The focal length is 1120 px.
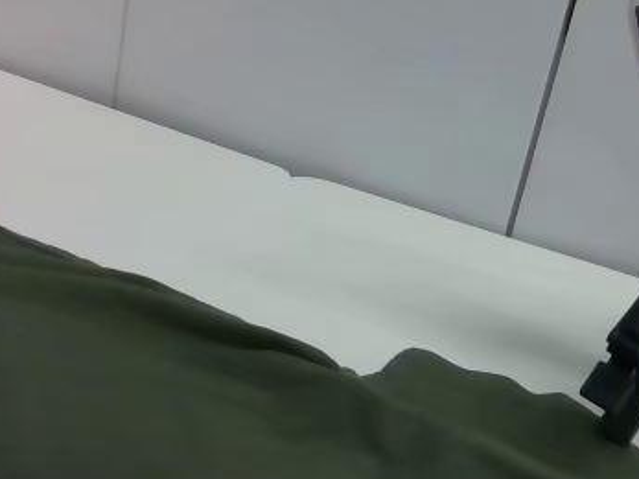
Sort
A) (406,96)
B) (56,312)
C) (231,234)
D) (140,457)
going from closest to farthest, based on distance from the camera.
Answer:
(140,457) → (56,312) → (231,234) → (406,96)

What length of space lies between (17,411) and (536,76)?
53.0 centimetres

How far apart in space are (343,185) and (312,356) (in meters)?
0.41

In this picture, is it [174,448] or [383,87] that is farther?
[383,87]

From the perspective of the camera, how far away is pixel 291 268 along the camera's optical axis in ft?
2.45

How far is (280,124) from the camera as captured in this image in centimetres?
98.5

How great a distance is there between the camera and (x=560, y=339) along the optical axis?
2.360ft

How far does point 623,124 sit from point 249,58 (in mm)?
324

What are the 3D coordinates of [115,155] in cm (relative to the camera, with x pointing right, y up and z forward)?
(-16.4, 6.7, 90.8)

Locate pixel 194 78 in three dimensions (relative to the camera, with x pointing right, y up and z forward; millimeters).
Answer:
(-111, 143, 1012)

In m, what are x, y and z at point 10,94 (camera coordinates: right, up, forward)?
(-0.274, 0.128, 1.012)

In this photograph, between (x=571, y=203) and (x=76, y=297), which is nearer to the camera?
(x=76, y=297)

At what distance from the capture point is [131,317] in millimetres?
605

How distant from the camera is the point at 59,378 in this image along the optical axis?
53.3cm

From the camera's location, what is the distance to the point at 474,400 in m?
0.59

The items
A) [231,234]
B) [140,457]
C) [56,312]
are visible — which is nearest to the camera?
[140,457]

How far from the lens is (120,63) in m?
1.04

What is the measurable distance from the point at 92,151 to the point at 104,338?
0.35 meters

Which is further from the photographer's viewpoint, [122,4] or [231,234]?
[122,4]

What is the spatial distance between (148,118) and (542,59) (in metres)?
0.37

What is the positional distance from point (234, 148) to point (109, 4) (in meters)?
0.17

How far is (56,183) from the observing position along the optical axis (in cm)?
81.3

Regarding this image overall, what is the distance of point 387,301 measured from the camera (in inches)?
28.43
